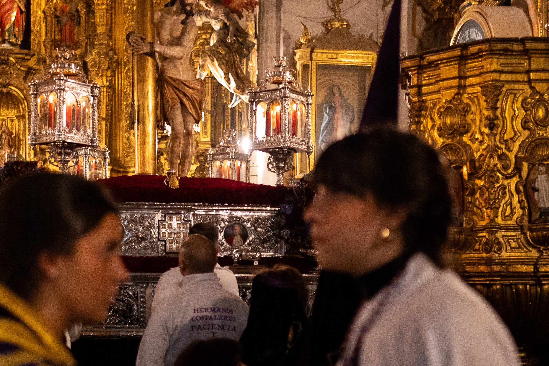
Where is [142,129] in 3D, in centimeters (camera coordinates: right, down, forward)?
(-305, -122, 1826)

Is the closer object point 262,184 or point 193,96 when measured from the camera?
point 262,184

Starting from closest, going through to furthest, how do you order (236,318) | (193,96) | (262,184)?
(236,318), (262,184), (193,96)

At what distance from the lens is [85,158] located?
1127cm

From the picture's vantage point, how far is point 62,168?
10.4 metres

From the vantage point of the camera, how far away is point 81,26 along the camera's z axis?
1918 centimetres

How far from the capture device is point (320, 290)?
277cm

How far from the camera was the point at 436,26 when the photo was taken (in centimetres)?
1167

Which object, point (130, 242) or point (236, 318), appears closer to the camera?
point (236, 318)

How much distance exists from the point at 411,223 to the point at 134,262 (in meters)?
6.08

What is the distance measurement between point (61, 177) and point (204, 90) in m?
10.4

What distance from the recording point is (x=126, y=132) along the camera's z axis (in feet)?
60.8

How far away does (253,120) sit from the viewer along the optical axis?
34.6ft

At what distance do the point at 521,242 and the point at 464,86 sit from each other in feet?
4.34

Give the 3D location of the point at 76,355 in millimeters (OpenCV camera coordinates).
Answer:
(-1772, 1544, 6935)

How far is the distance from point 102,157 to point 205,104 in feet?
15.3

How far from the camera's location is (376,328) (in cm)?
164

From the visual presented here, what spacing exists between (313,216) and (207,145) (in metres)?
15.6

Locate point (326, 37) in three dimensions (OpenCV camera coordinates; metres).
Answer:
(0.76, -2.14, 12.10)

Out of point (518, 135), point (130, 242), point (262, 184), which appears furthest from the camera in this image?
point (262, 184)

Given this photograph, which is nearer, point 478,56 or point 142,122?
point 478,56

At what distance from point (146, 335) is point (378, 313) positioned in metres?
3.40

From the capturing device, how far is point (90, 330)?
288 inches
